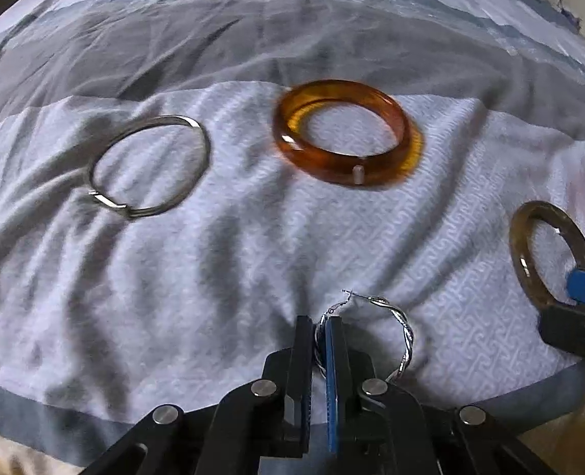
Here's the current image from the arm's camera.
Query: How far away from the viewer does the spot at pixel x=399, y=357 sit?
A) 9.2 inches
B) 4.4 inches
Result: B) 4.4 inches
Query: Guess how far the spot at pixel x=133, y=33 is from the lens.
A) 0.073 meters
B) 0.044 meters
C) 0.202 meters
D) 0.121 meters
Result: C) 0.202 meters
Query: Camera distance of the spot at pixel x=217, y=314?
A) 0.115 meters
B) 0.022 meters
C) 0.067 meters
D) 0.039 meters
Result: A) 0.115 meters
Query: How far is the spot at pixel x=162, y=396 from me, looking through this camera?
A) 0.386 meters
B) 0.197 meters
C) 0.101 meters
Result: C) 0.101 meters
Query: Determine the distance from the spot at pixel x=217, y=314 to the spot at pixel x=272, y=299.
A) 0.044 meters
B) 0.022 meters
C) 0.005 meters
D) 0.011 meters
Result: B) 0.022 meters
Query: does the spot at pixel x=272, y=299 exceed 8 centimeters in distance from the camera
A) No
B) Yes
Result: B) Yes
